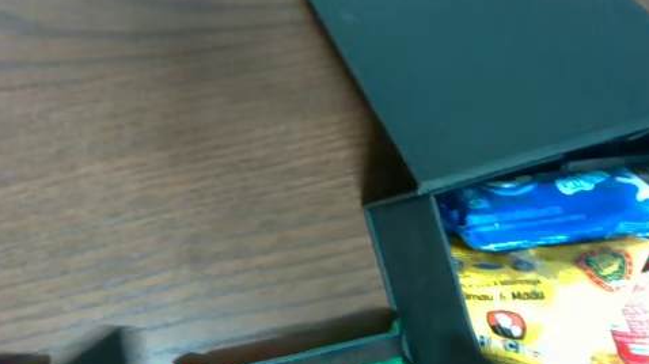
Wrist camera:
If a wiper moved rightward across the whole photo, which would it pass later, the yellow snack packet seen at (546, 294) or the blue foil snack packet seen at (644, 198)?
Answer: the blue foil snack packet
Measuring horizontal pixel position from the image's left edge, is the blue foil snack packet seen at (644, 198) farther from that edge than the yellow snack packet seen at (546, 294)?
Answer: yes
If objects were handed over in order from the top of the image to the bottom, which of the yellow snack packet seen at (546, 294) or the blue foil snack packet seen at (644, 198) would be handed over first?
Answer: the blue foil snack packet
